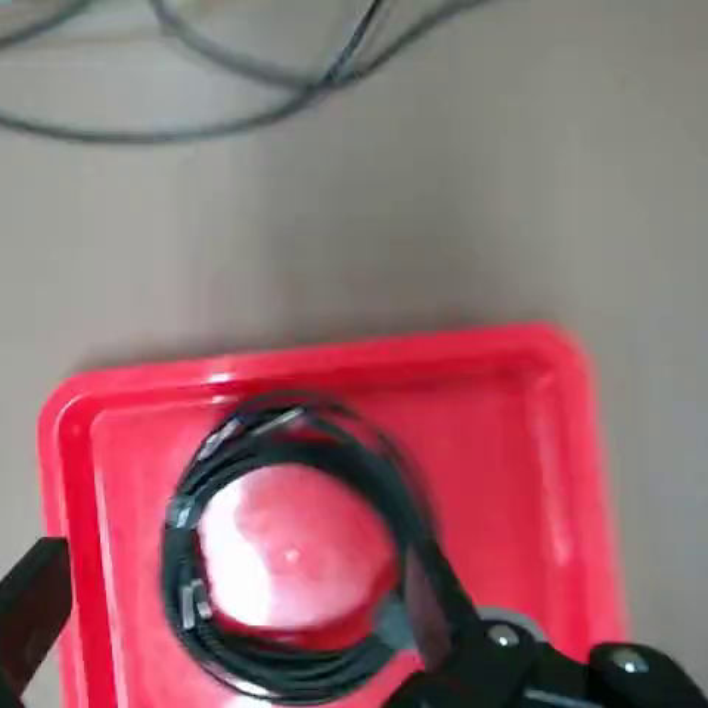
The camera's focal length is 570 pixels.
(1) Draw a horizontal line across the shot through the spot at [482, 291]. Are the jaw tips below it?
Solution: yep
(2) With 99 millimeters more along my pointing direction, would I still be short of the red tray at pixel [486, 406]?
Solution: yep
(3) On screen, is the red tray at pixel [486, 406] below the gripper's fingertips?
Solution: nope
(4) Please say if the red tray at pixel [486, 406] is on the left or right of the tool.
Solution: right
